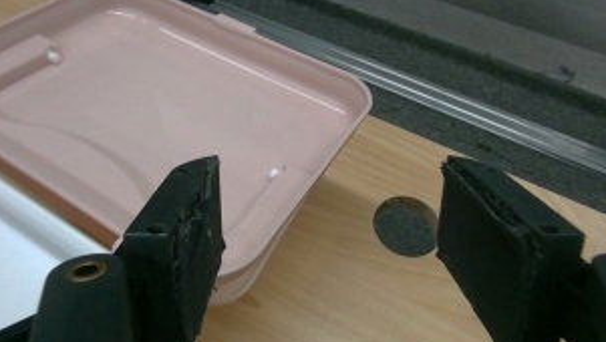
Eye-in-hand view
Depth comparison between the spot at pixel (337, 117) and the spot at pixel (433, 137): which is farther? the spot at pixel (433, 137)
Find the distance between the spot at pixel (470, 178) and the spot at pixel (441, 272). 9.0 inches
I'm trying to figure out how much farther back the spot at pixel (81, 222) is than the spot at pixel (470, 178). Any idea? 4.1 inches
